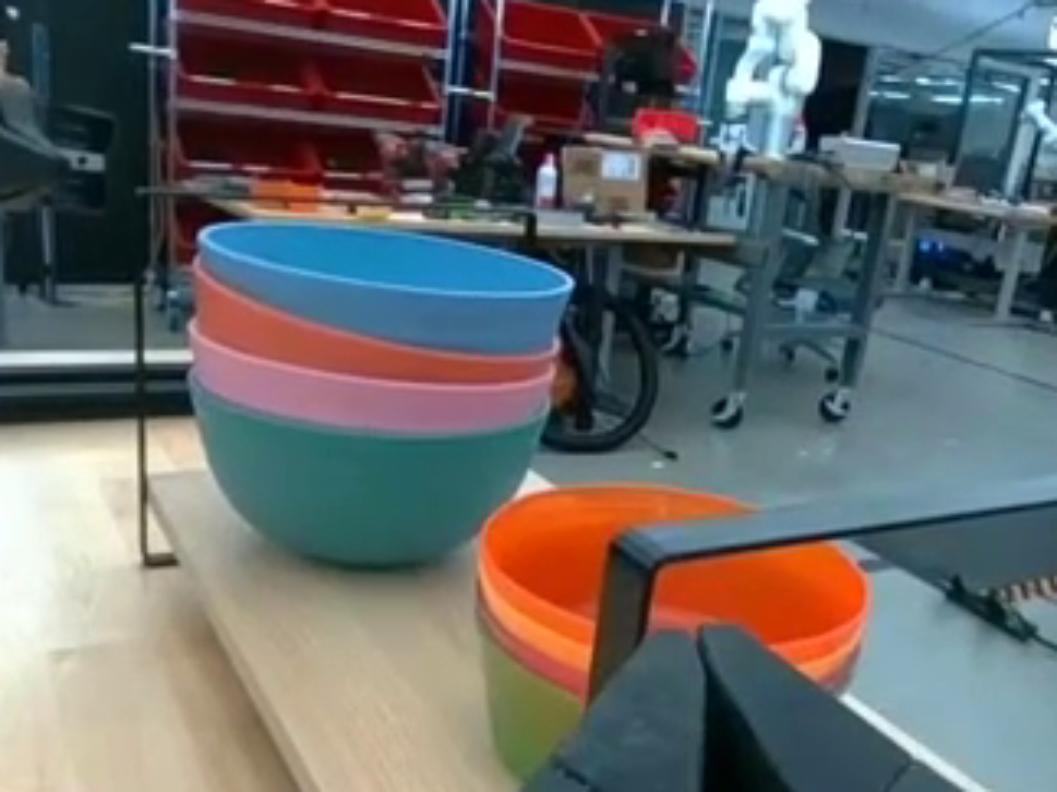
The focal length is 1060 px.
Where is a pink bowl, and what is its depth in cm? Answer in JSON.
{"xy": [341, 400], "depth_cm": 37.6}
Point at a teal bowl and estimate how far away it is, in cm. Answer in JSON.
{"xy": [364, 499], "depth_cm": 39.6}
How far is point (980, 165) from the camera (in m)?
5.36
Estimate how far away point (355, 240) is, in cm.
48.8
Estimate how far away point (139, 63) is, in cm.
403.2
